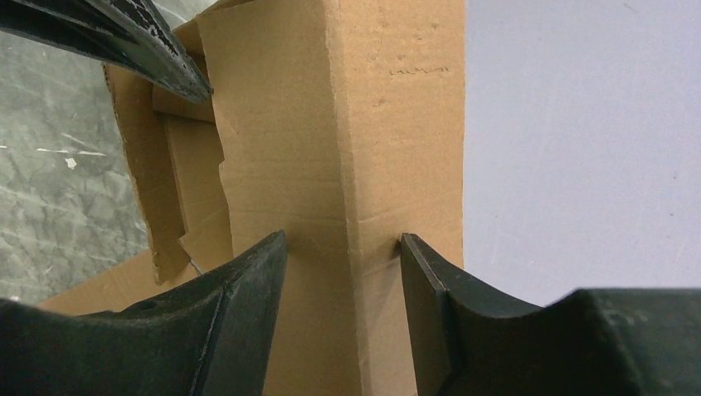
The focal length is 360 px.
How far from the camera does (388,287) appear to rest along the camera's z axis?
15.0 centimetres

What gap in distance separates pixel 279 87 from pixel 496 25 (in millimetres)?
475

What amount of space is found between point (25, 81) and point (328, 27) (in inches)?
10.68

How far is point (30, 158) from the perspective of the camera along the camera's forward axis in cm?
27.0

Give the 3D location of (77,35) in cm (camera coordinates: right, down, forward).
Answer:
(-9.2, -5.5, 12.2)

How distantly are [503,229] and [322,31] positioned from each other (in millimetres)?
434

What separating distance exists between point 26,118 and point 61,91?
0.030 metres

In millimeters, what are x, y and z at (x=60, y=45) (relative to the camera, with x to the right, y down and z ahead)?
(-98, -52, 122)

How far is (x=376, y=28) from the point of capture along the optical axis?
125 mm

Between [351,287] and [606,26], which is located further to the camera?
[606,26]

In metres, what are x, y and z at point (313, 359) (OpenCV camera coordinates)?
(-0.017, 0.072, 0.160)

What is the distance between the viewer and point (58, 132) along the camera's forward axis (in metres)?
0.277

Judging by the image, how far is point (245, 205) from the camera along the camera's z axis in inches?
6.21

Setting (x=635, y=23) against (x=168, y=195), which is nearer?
(x=168, y=195)

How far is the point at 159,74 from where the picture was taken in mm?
135

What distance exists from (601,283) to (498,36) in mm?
344

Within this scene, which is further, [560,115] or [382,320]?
[560,115]

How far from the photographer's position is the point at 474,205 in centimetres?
51.5

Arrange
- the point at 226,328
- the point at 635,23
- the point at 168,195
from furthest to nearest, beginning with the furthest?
the point at 635,23 > the point at 168,195 > the point at 226,328

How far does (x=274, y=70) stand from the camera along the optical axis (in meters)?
0.131

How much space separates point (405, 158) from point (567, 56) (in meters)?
0.401

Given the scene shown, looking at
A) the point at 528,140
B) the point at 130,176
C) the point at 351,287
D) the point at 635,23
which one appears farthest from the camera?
the point at 528,140

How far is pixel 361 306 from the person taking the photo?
0.471 feet
